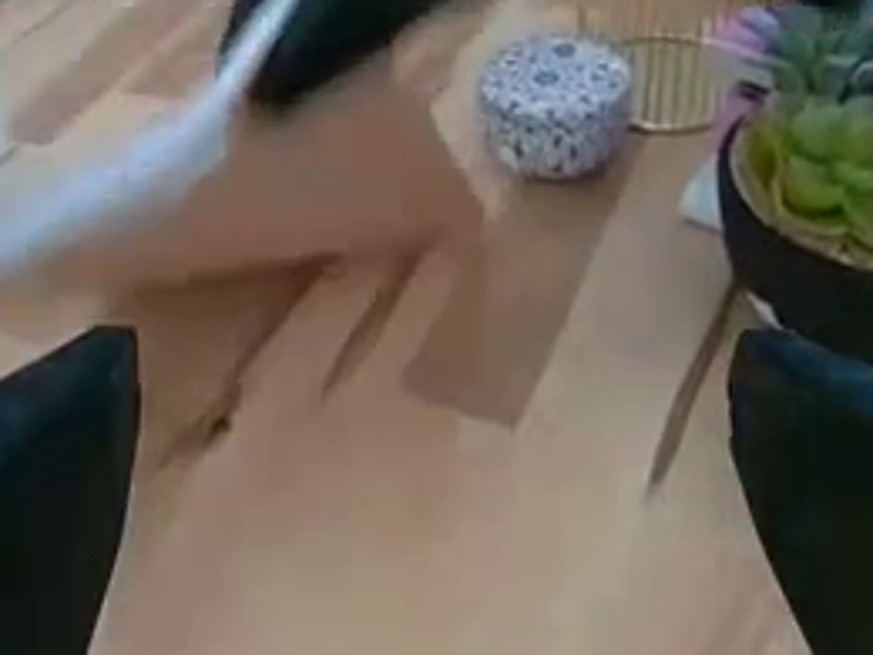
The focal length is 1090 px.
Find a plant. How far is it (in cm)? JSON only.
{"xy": [851, 179], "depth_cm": 32.2}
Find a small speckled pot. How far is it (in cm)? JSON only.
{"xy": [552, 92], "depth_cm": 45.0}
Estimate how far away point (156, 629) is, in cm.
32.5
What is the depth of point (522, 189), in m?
0.471
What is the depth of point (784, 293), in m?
0.348
